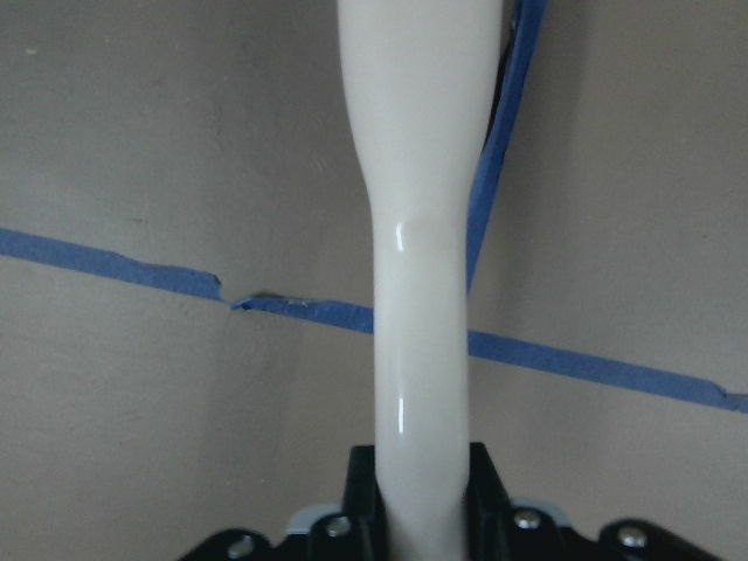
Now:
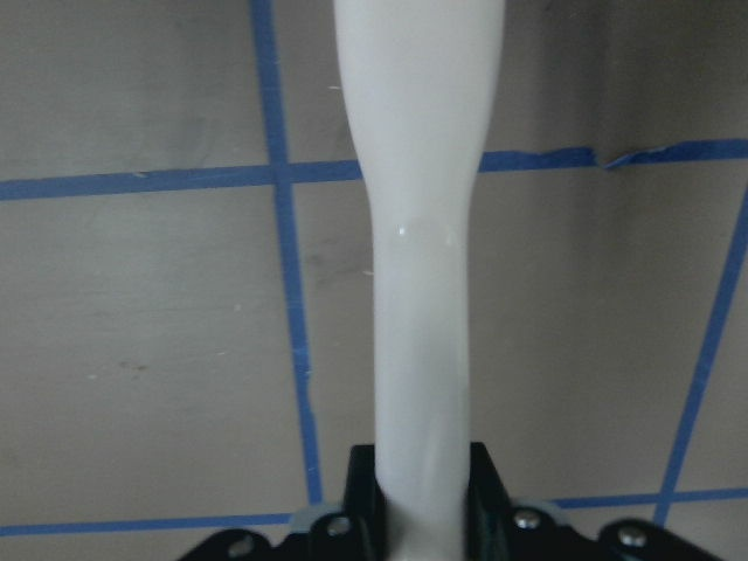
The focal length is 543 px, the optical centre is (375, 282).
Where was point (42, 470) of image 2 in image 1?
out of view
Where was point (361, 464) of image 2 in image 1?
on the gripper
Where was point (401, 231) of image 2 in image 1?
moved
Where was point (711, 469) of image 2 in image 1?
out of view
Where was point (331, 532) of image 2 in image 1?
on the gripper
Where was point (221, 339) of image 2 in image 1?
out of view
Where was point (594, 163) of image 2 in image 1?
hidden
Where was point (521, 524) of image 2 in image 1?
on the gripper
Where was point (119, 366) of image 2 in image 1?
out of view
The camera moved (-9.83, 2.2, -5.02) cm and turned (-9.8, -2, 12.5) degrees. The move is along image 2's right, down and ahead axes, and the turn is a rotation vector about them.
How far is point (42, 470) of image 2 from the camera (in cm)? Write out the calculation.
Match in image 1: out of view, so can't triangulate
Depth ≈ 36.8 cm
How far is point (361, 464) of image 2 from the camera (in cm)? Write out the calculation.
Match in image 1: it moves with the camera, so can't triangulate
Depth ≈ 14.4 cm
